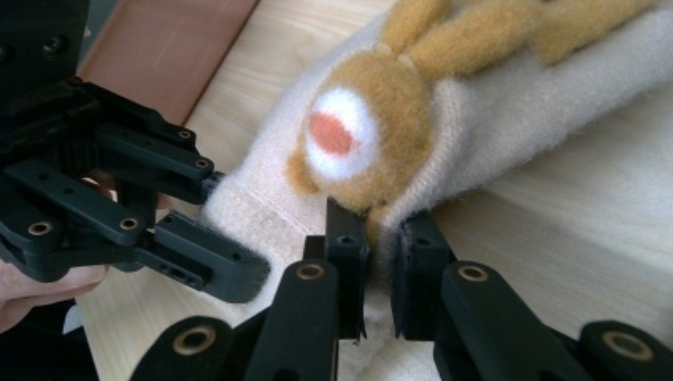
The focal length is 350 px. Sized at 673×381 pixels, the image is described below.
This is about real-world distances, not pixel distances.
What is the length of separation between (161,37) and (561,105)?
9.14 inches

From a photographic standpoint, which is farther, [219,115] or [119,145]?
[219,115]

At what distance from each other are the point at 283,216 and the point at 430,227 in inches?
2.48

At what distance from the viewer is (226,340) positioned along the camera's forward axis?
0.167 ft

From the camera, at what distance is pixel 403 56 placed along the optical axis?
0.271 feet

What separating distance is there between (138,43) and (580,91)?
0.773 feet

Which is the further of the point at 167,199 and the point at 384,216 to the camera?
the point at 167,199

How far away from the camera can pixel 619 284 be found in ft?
0.33

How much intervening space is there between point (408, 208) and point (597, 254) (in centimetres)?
6.6

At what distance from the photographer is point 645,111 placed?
0.357 feet

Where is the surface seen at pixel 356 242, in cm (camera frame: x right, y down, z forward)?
(0.4, 1.1, 7.5)

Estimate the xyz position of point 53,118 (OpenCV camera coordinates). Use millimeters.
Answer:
(-110, -28, 133)

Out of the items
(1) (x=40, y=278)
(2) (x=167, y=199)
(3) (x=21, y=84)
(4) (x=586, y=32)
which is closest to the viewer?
(4) (x=586, y=32)

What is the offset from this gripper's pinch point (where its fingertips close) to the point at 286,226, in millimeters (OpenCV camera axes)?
(-27, 7, 14)

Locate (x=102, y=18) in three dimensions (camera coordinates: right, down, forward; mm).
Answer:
(-132, -98, 194)

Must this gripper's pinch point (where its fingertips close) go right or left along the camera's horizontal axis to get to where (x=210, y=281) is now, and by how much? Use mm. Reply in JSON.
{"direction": "left", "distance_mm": 53}

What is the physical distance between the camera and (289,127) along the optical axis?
0.11m

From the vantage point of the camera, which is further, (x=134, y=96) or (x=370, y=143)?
(x=134, y=96)

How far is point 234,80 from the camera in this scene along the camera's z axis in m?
0.25

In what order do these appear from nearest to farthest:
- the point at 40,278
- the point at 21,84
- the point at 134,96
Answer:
the point at 40,278 → the point at 21,84 → the point at 134,96

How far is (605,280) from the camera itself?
0.332ft

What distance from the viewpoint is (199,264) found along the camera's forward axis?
4.70 inches

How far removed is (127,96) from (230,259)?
0.17m

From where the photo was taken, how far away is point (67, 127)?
5.30 inches

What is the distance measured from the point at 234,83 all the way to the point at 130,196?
0.387 ft

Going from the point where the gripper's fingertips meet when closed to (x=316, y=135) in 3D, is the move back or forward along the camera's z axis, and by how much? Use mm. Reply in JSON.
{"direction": "back", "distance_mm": 25}

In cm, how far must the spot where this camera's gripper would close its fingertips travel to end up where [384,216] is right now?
2.6
